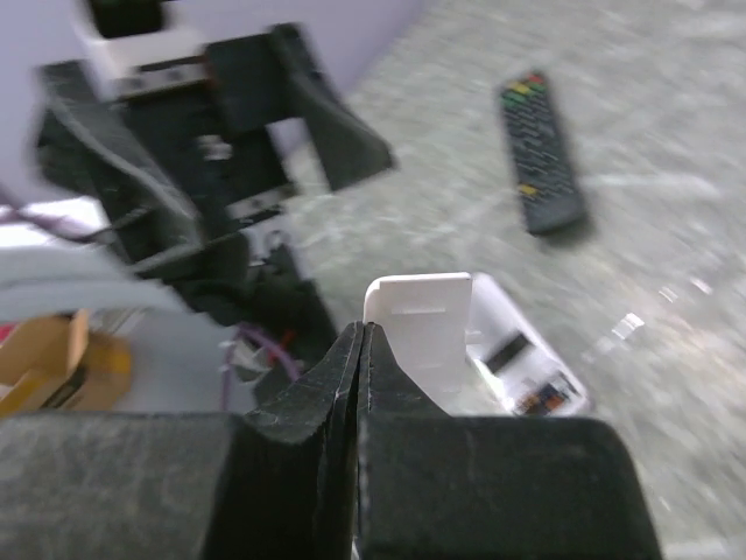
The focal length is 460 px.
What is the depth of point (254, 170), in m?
0.27
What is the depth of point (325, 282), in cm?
52.6
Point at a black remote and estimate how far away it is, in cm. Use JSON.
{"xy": [553, 201], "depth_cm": 35.8}
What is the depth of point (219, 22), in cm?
57.6
